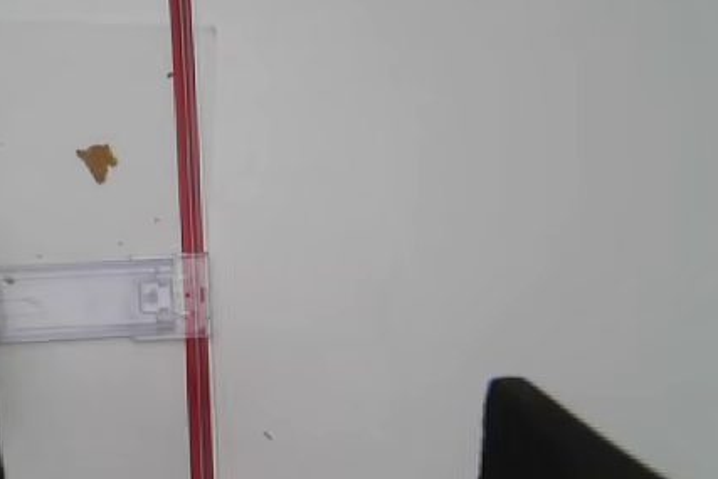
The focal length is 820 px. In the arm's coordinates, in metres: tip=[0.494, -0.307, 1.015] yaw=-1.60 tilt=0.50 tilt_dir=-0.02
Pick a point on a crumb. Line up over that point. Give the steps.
Crumb: at (100, 158)
Going straight down, the gripper lands at: (236, 354)
Error right in the image ≈ -0.064 m
Error up in the image ≈ 0.089 m
Image right, in the arm's axes = (cos(yaw), sin(yaw)) = (cos(-1.60), sin(-1.60)) = (-0.029, -1.000)
Image up, in the arm's axes = (-sin(yaw), cos(yaw)) = (1.000, -0.029)
Move = error right × image right + error up × image up = -0.064 × (-0.029, -1.000) + 0.089 × (1.000, -0.029) = (0.091, 0.061) m
Goal = tip + move = (0.494, -0.307) + (0.091, 0.061) = (0.585, -0.246) m
Distance to move = √(0.091² + 0.061²) = 0.110 m
Lined up before moving (within 0.02 m)? 0.110 ≥ 0.02, so no
